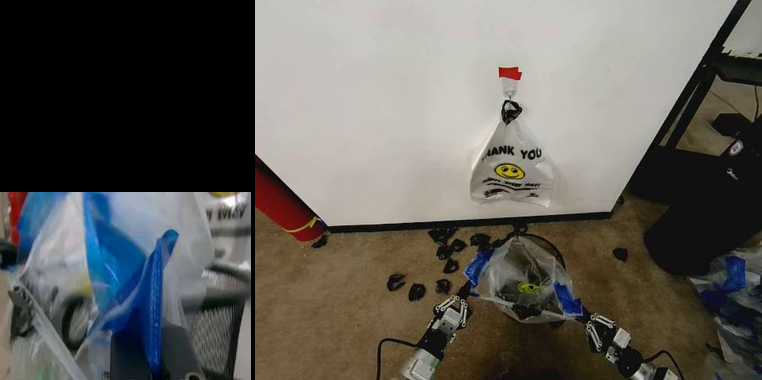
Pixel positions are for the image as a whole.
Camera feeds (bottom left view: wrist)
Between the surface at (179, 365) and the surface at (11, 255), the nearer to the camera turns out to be the surface at (179, 365).
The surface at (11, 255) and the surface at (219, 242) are 0.39m apart.
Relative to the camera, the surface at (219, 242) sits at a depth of 0.53m.
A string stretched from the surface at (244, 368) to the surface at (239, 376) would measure 0.02m.
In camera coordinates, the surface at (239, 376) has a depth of 0.54m.
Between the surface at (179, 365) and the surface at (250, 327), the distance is 0.48m.
